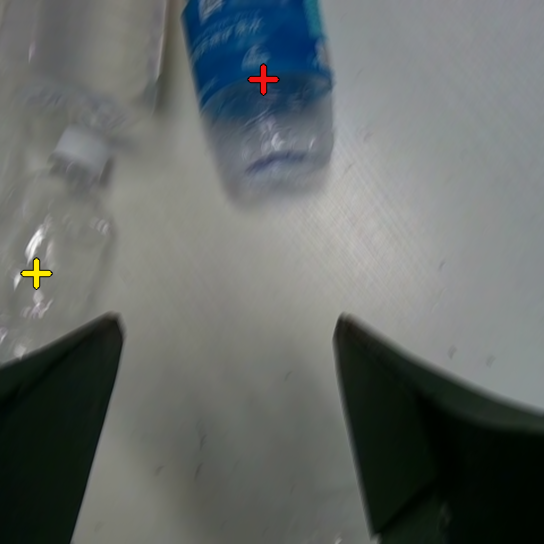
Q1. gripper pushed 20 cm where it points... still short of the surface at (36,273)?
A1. No.

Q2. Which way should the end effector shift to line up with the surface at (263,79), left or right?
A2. right

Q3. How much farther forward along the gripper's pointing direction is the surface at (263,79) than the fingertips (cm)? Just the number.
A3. 14.4

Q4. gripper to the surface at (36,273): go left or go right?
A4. left

